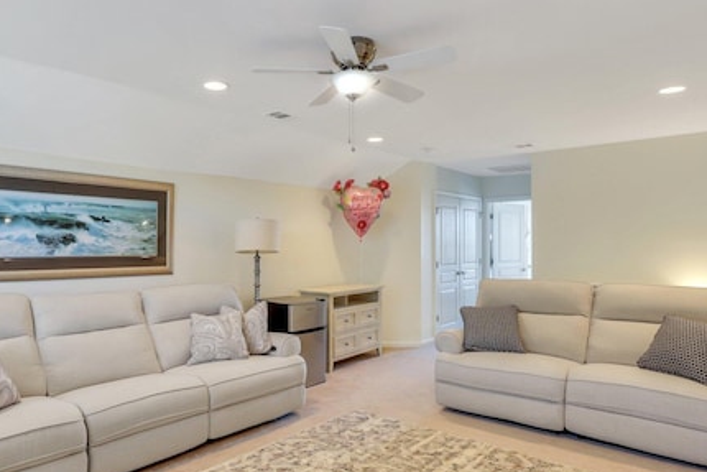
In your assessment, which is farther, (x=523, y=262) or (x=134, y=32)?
(x=523, y=262)

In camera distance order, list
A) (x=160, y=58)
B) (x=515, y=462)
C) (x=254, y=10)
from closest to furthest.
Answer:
(x=254, y=10), (x=160, y=58), (x=515, y=462)

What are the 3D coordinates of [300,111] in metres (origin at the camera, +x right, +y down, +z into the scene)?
(-0.44, -0.98, 3.91)

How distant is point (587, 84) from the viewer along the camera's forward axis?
138 inches

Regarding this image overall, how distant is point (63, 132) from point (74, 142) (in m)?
0.13

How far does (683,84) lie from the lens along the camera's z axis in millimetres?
3584

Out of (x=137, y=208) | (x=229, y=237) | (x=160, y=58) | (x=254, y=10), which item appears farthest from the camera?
(x=229, y=237)

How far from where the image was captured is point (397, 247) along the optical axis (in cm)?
654

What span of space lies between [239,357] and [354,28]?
2486 millimetres

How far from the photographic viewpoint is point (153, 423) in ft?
9.31

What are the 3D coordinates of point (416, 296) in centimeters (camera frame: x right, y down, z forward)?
(76, 78, 648)

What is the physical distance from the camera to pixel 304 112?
156 inches

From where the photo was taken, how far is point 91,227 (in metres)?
3.64

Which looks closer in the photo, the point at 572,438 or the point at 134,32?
the point at 134,32

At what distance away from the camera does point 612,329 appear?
13.7 feet

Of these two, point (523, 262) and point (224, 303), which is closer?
point (224, 303)

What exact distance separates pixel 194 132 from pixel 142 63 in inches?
49.5

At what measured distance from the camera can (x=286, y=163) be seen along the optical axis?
5.15 meters

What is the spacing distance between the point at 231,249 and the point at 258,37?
270 cm

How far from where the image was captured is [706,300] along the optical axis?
397 centimetres

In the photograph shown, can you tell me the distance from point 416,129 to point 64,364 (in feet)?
11.2

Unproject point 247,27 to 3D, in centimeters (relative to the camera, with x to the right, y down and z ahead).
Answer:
(-52, -100, 235)

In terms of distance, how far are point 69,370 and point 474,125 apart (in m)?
3.72
